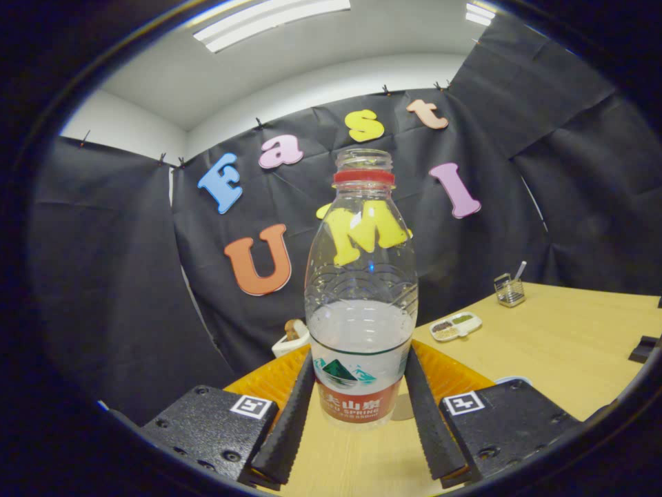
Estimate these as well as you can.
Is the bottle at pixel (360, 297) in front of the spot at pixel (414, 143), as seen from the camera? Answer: yes
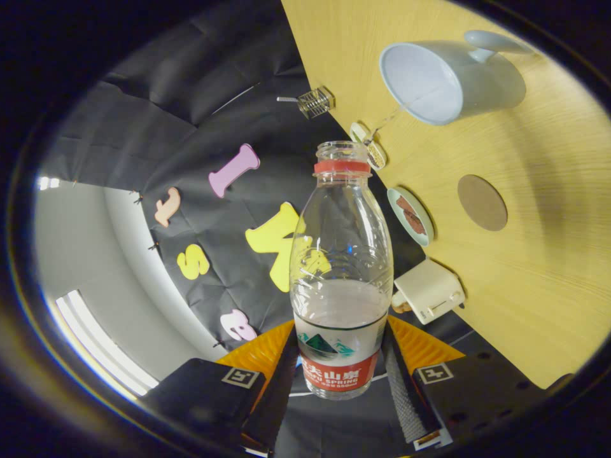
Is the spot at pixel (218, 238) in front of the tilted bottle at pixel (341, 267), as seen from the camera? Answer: no
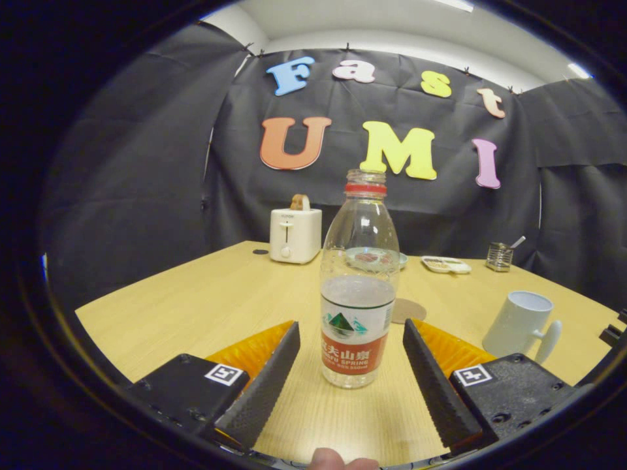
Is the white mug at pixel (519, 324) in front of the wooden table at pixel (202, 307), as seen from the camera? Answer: yes
